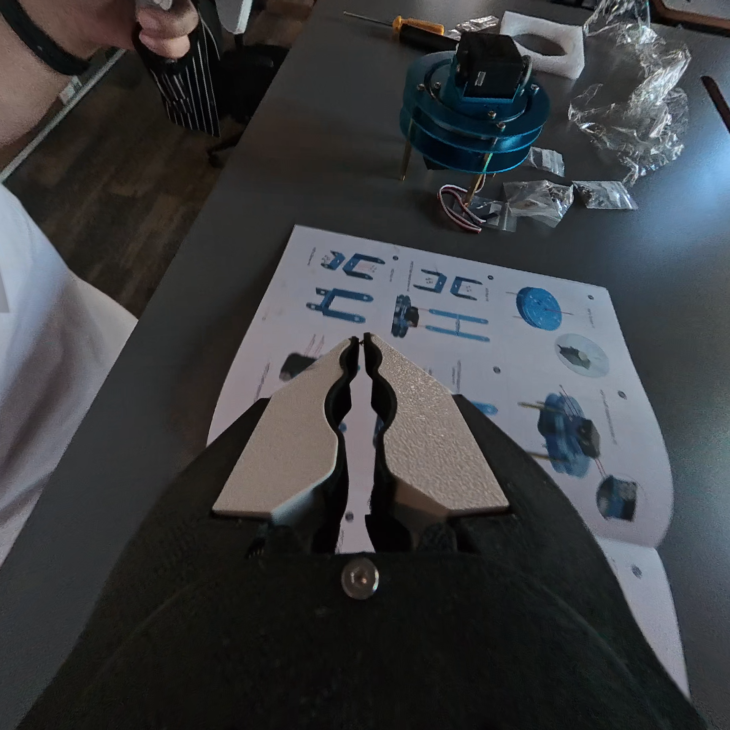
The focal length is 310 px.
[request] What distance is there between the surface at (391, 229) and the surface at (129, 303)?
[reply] 1.734 m
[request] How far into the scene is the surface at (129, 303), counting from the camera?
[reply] 1.525 m
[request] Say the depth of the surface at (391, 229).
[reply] 0.283 m
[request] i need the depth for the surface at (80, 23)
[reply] 0.244 m
